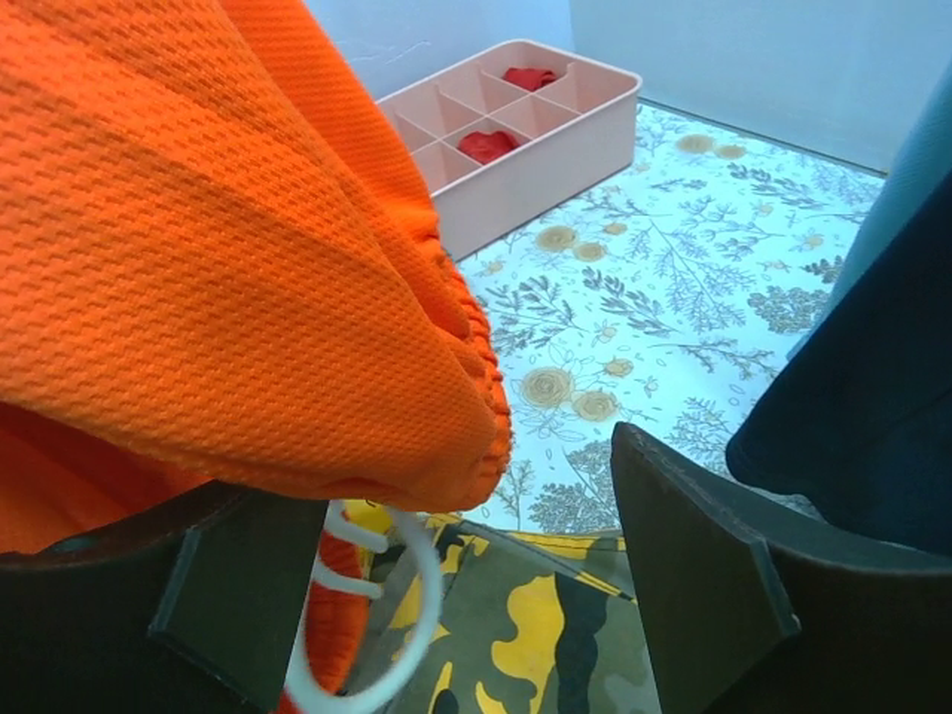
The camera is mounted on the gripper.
**In relation to the camouflage garment located at [540, 635], is the grey garment located at [924, 159] right or left in the image?**
right

**Which is it in the photo: is the camouflage garment located at [540, 635] up or down from the grey garment located at [924, 159]?**
down

**Advancing 20 cm: do the gripper fingertips pass the grey garment located at [924, 159]? (yes/no)**
yes

